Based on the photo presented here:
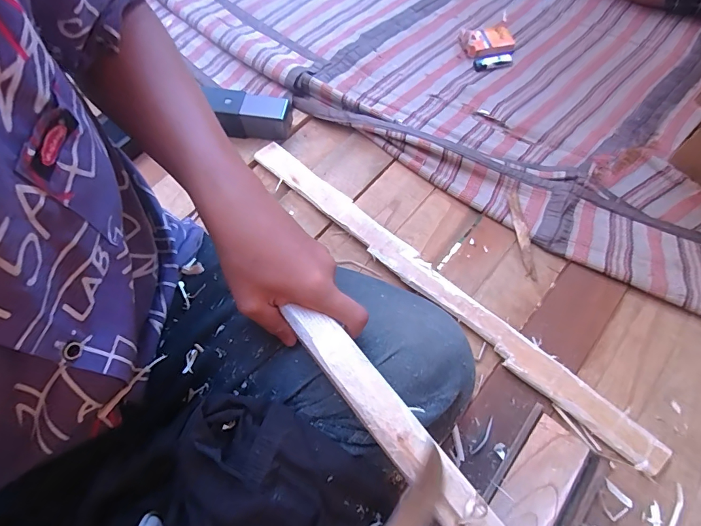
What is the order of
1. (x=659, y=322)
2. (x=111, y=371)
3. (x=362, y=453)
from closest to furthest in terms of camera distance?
(x=111, y=371) → (x=362, y=453) → (x=659, y=322)

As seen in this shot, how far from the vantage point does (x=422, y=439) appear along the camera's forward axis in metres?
0.266

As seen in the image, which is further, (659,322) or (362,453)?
(659,322)

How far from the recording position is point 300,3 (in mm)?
888

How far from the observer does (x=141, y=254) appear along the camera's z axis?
34.7 cm

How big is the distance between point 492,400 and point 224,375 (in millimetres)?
354

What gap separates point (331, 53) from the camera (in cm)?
79.3

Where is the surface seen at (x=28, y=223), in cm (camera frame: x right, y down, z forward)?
(-17.0, -2.1, 21.2)

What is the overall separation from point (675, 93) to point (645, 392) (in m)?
0.584

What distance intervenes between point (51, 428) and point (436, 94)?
744 mm

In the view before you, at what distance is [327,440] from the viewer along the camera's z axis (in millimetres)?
318

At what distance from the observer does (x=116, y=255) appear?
0.972 feet

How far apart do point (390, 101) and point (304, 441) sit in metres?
0.631

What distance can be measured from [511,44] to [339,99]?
374 mm

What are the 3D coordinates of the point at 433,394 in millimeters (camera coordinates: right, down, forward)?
(65, 102, 313)

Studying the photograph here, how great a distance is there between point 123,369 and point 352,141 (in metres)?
0.543

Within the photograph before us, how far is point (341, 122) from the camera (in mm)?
710

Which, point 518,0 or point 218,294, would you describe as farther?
point 518,0

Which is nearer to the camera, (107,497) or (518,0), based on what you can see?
(107,497)

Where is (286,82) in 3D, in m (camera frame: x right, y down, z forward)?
(-0.117, -0.333, 0.738)

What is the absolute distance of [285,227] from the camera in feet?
1.011

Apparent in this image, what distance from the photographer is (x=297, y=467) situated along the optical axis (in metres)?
0.301

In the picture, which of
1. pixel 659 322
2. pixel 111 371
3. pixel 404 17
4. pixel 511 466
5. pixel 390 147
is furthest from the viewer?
pixel 404 17
